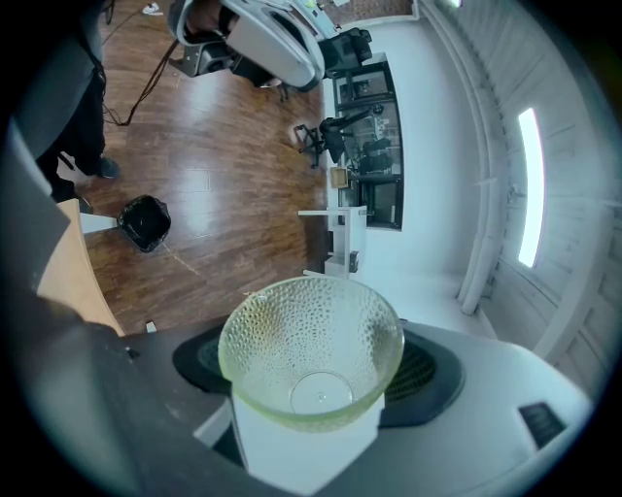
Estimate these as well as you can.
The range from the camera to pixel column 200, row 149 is 73.9cm.
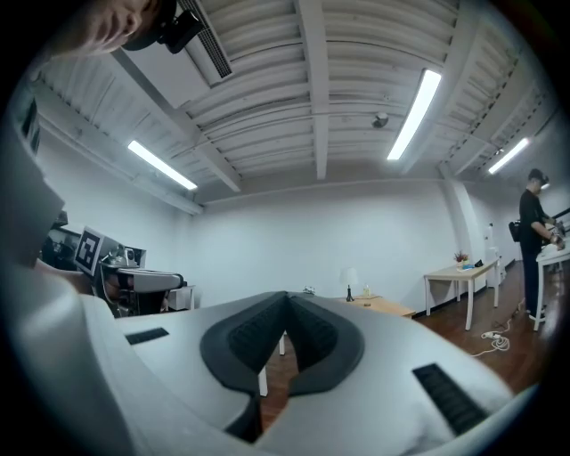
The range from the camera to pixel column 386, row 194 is 178.7cm.
